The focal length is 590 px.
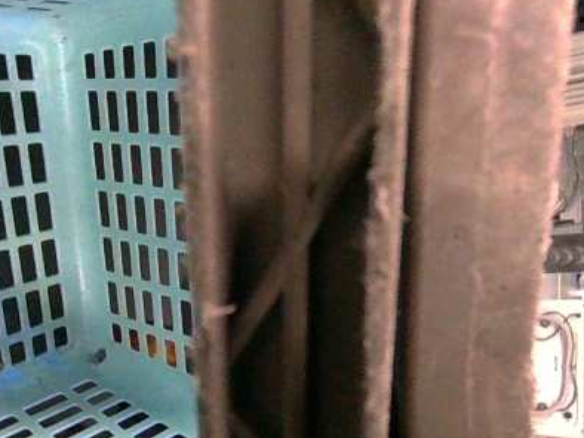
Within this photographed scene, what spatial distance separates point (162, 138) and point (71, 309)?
0.120 metres

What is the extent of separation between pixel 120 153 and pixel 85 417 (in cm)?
14.7

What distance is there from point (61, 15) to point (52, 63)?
2.6cm

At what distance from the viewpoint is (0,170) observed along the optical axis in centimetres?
31.0

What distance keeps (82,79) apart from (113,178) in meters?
0.054

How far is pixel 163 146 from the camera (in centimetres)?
31.2

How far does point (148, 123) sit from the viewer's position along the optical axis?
0.313m

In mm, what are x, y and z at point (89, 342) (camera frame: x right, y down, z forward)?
(-124, 75, 356)

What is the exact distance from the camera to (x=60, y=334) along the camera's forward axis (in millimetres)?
345

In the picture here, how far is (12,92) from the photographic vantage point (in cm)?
30.9

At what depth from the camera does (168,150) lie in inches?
12.24

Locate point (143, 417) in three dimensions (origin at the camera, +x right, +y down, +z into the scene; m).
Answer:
(-0.083, 0.110, 0.319)

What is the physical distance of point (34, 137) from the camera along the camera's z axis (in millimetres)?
321

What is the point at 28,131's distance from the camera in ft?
1.044

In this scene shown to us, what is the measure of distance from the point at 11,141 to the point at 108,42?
0.238ft

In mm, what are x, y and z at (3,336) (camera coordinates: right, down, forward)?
(-159, 64, 320)

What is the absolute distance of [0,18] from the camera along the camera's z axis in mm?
295

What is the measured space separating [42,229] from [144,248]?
0.057m
